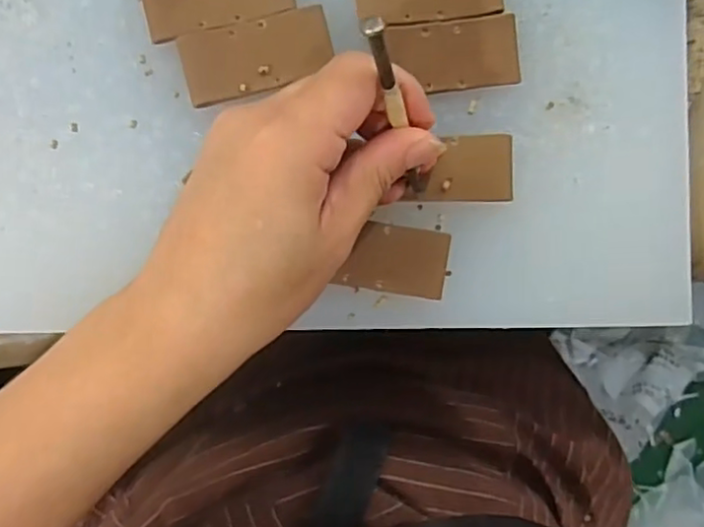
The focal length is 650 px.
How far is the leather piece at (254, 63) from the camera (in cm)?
26.9
